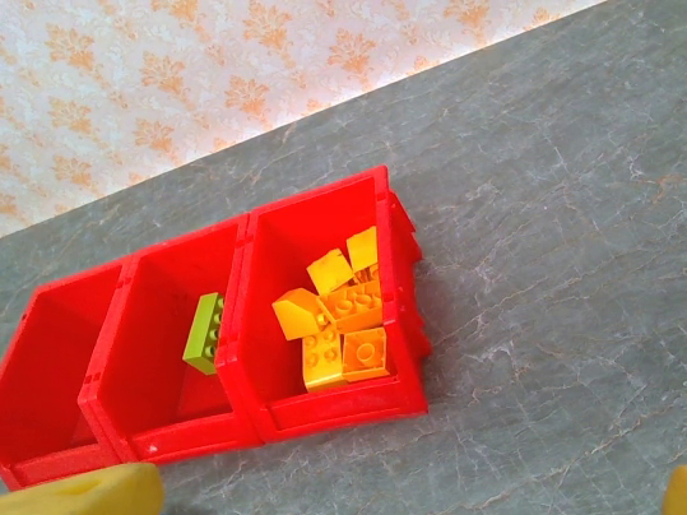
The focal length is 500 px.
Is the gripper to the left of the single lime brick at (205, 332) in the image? no
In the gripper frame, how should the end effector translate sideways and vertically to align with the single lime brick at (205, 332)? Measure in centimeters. 17.4 centimeters to the left, 13.2 centimeters down
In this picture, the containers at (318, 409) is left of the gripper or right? left
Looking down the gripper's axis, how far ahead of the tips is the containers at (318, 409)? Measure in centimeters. 19.6 centimeters
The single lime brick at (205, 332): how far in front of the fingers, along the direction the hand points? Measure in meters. 0.293 meters
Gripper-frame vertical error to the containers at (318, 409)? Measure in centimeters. 13.6 centimeters down
